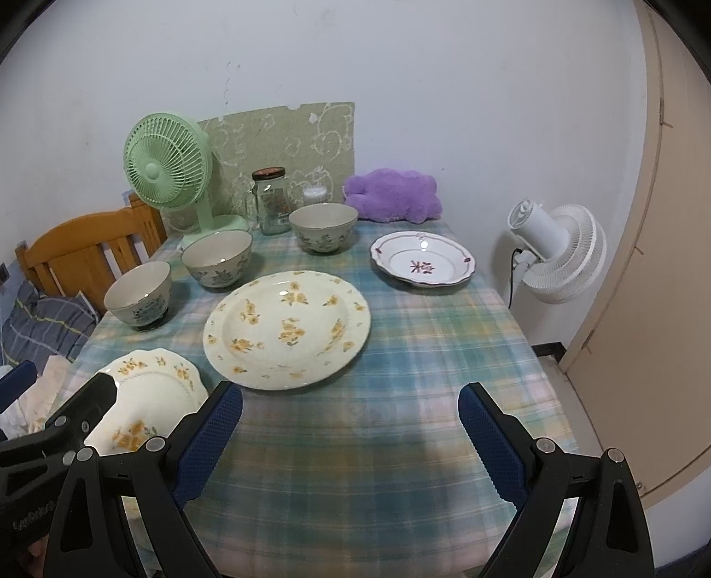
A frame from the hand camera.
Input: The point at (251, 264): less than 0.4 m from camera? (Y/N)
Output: N.
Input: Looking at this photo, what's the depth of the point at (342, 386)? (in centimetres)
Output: 29.2 cm.
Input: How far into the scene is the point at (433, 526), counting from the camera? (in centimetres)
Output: 16.7 cm.
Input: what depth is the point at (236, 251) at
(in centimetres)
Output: 45.9 cm.
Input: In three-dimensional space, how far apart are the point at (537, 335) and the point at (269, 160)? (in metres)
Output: 1.258 m.
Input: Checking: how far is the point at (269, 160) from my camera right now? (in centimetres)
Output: 62.5 cm.
